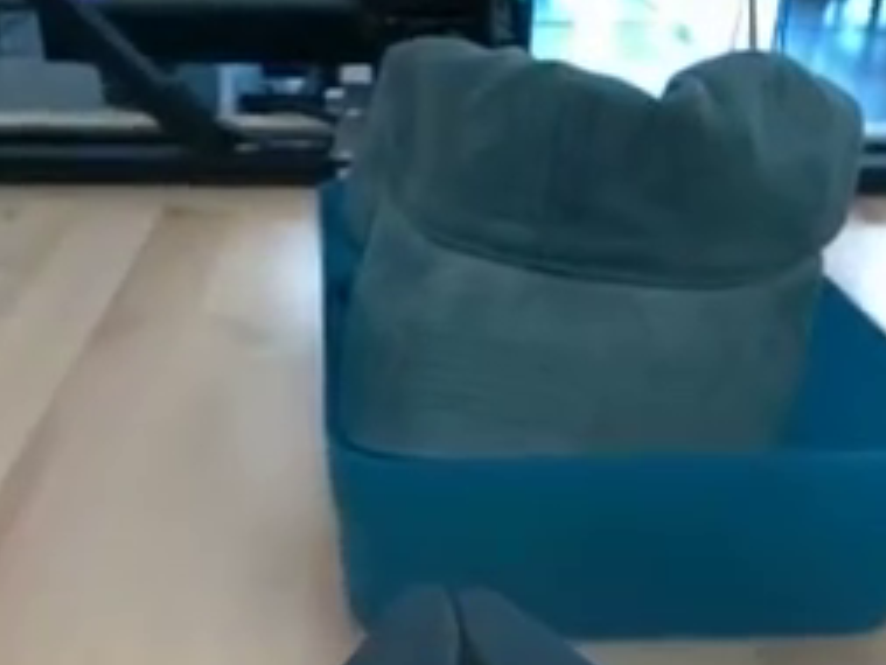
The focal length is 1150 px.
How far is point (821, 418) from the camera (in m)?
0.376
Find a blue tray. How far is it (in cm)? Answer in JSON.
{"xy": [765, 540], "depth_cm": 31.2}
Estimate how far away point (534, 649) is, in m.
0.091
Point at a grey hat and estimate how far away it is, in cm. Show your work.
Location: (593, 225)
Opposite edges: (359, 243), (821, 264)
Size in the image = √((821 - 359)² + (264 - 243)²) = 462 px
Real size ≈ 15.5 cm
Depth = focal length · real size / size in the image = 1150 · 15.5 / 462 = 38.6 cm
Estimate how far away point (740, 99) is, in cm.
35.2
